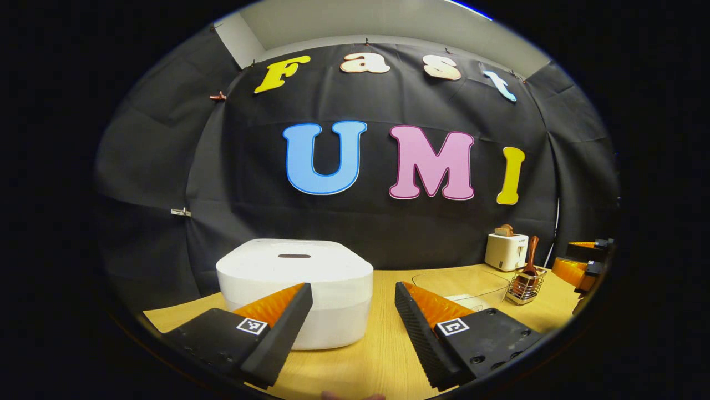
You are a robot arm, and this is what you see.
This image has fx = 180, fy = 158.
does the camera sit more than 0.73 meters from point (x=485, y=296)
No
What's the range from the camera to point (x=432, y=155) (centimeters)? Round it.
58 centimeters
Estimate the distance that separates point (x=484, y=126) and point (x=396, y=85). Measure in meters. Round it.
0.43 meters
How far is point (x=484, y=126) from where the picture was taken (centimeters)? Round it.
55 centimeters
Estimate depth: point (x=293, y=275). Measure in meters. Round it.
0.18 meters
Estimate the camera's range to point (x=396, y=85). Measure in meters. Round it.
0.58 meters
